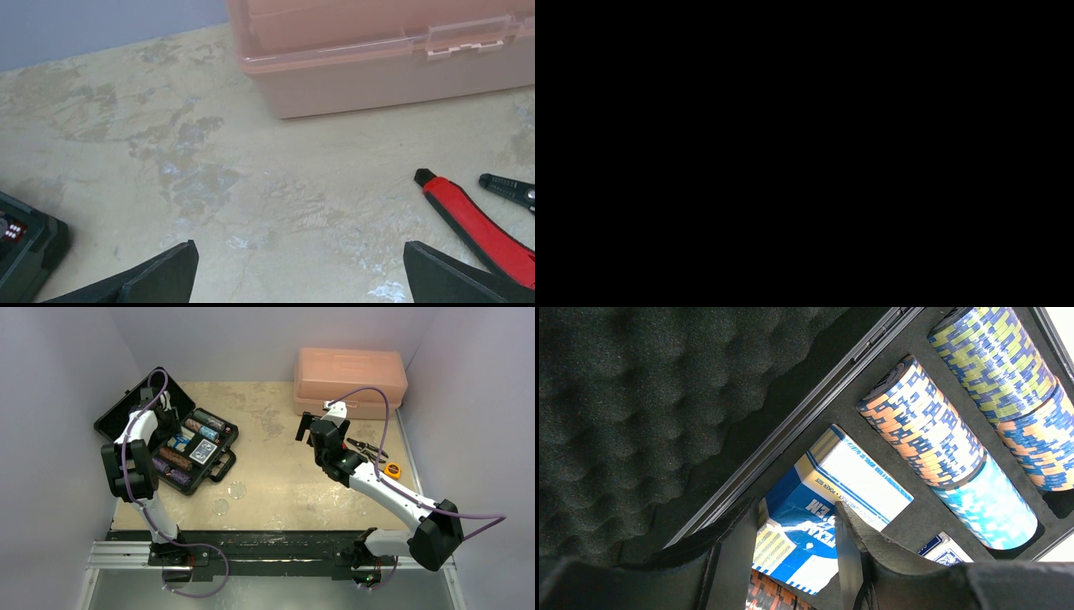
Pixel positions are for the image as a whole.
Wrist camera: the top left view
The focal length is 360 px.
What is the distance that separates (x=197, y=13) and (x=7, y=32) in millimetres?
278

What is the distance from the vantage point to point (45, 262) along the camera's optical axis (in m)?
0.402

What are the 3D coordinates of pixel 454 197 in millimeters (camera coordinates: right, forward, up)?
(183, 334, -44)

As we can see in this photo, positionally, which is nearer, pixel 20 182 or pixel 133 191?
pixel 133 191

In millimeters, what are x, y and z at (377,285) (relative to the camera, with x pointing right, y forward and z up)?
(105, 330, -127)

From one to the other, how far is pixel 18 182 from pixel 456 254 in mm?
532

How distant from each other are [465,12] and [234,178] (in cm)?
28.9

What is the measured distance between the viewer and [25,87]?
592mm

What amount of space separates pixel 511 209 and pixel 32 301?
0.504 m

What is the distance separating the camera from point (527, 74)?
1.192ft

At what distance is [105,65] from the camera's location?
0.578 meters

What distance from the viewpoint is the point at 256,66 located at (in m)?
0.347

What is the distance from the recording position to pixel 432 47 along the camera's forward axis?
0.315 metres

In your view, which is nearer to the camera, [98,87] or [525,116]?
[525,116]

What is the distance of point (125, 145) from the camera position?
0.488 metres

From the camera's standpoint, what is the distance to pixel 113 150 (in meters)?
0.489

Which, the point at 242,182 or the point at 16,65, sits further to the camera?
the point at 16,65
